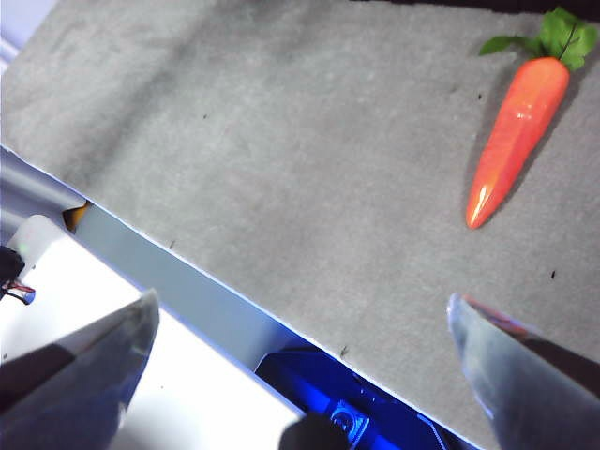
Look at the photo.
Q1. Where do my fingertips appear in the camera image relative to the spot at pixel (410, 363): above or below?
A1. Above

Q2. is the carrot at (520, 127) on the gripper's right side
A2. Yep

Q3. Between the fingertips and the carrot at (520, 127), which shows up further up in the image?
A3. The carrot at (520, 127)

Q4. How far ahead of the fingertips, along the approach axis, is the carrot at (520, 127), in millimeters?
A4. Roughly 203 millimeters

